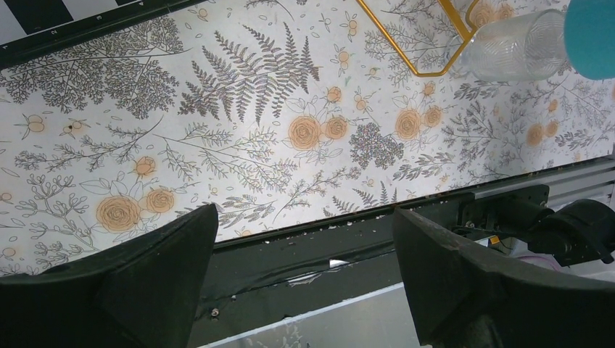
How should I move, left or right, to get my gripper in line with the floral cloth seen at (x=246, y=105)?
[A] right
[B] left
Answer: [B]
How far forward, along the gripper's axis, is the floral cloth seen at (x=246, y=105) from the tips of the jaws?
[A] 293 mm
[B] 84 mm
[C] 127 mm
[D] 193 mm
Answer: [D]
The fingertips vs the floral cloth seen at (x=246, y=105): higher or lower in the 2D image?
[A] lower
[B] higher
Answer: [A]
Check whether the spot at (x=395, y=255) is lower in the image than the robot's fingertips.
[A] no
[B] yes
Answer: [B]
